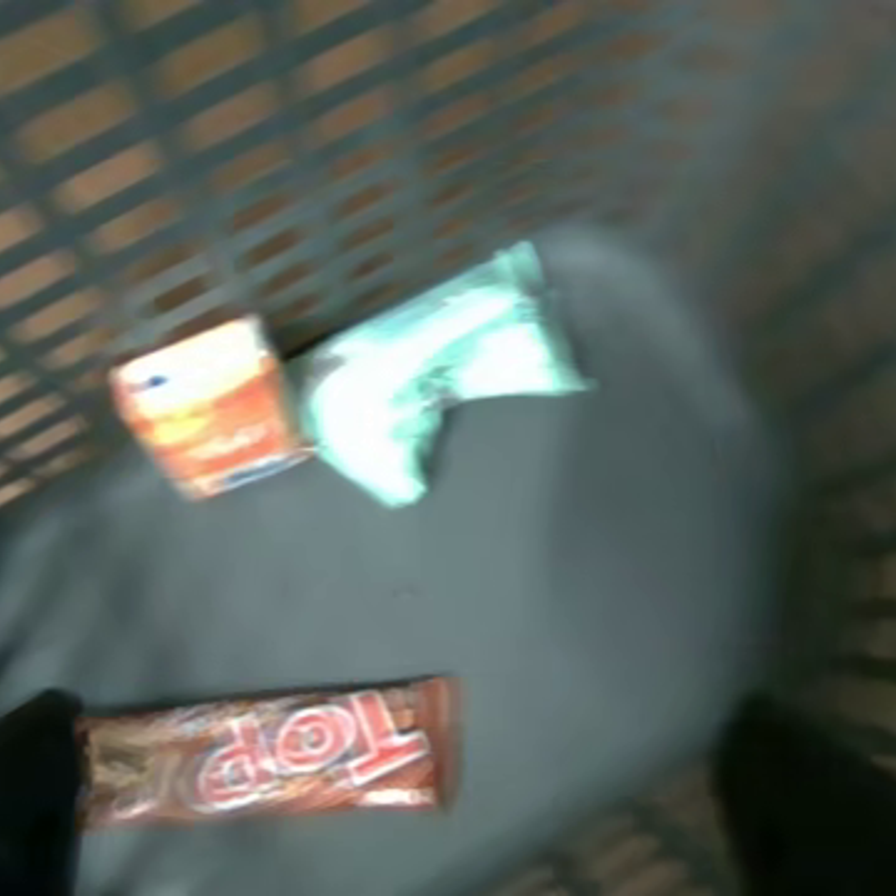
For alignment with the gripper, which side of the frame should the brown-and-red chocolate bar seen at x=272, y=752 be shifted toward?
right
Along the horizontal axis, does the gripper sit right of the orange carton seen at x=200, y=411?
yes
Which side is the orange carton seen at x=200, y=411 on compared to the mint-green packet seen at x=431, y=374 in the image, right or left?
left
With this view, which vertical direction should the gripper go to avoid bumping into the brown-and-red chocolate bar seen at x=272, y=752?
up
